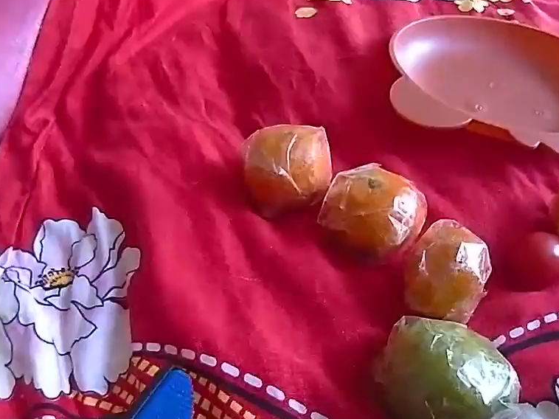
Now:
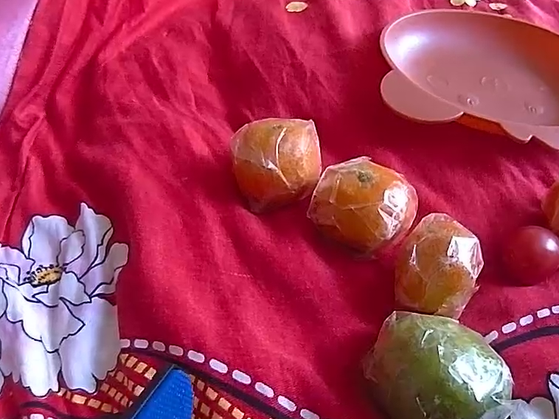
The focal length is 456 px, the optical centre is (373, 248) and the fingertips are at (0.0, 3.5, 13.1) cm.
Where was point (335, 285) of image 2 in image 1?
[345, 289]
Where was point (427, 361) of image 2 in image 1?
[436, 365]
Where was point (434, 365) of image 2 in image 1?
[443, 369]
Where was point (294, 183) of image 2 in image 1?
[305, 189]
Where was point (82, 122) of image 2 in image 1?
[92, 126]
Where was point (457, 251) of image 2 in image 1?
[466, 257]
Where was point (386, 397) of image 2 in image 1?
[396, 401]
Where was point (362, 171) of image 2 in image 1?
[372, 177]
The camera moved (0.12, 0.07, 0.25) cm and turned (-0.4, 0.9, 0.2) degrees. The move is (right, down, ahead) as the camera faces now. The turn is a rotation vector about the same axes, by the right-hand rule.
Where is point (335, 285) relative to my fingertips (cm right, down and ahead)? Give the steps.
Same point in image 1: (345, 289)
Lens distortion: small
Corrected for the turn = (345, 289) rotated by (0.4, -0.9, -0.2) degrees = (338, 286)
Parallax in x = 338 − 335 = 3 px, too small to triangulate
Estimated depth ≈ 18.4 cm
Right of the camera = (x − centre x) × depth / focal length = (335 − 373) × 18.4 / 456 = -1.5 cm
Down from the camera = (y − centre y) × depth / focal length = (285 − 248) × 18.4 / 456 = 1.5 cm
From the fingertips = (right, down, depth) − fingertips = (-1.5, 1.5, 18.4) − (0.0, 3.5, 13.1) = (-1.5, -2.0, 5.3) cm
Is that point where the fingertips would close? no
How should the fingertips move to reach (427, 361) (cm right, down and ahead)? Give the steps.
Same point in image 1: (436, 365)
Lens distortion: small
Corrected for the turn = (436, 365) rotated by (0.4, -0.9, -0.2) degrees = (429, 361)
Parallax in x = 429 − 427 = 2 px, too small to triangulate
Estimated depth ≈ 14.6 cm
Right of the camera = (x − centre x) × depth / focal length = (427 − 373) × 14.6 / 456 = 1.7 cm
Down from the camera = (y − centre y) × depth / focal length = (361 − 248) × 14.6 / 456 = 3.6 cm
From the fingertips = (right, down, depth) − fingertips = (1.7, 3.6, 14.6) − (0.0, 3.5, 13.1) = (1.7, 0.1, 1.5) cm
Is that point where the fingertips would close? maybe
